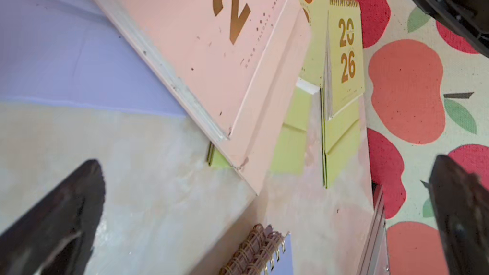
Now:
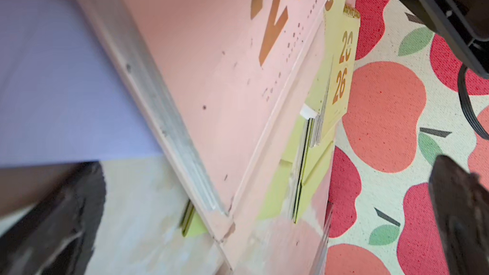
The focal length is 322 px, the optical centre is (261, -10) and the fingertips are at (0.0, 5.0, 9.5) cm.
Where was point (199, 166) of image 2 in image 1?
[200, 105]
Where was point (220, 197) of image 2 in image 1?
[221, 128]
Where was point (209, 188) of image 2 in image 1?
[212, 122]
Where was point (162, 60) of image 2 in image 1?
[161, 46]
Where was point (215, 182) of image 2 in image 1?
[213, 116]
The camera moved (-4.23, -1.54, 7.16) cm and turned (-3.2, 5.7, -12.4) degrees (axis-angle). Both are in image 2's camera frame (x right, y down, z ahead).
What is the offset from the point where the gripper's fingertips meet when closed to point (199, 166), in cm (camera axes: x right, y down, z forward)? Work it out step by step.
Match in image 1: (200, 105)
Lens distortion: small
Without the rotation = (200, 105) rotated by (3.2, -5.7, 12.4) degrees = (146, 69)
Parallax in y = 69 − 166 = -97 px
Pixels from centre = 69 − (-10) = 79 px
Depth = (focal length × move down − pixels from centre × move ahead) / parallax = (322 × (-1.54) − 79 × 7.16) / (-97) = (-495.88 − 565.64) / (-97) = -1061.52 / (-97) = 10.9 cm
Right of the camera ≈ -2.1 cm
Down from the camera ≈ 5.6 cm
Offset = (right, down, depth) − fingertips = (-2.1, 5.6, 10.9) − (0.0, 5.0, 9.5) = (-2.1, 0.6, 1.4) cm
Is that point where the fingertips would close? maybe
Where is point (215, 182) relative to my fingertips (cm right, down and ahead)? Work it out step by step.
Match in image 1: (213, 116)
Lens distortion: small
Without the rotation = (213, 116) rotated by (3.2, -5.7, 12.4) degrees = (157, 82)
Parallax in y = 82 − 182 = -100 px
Pixels from centre = 82 − (-10) = 92 px
Depth = (focal length × move down − pixels from centre × move ahead) / parallax = (322 × (-1.54) − 92 × 7.16) / (-100) = (-495.88 − 658.72) / (-100) = -1154.6 / (-100) = 11.5 cm
Right of the camera ≈ -1.7 cm
Down from the camera ≈ 6.4 cm
Offset = (right, down, depth) − fingertips = (-1.7, 6.4, 11.5) − (0.0, 5.0, 9.5) = (-1.7, 1.4, 2.0) cm
Is that point where the fingertips would close? no
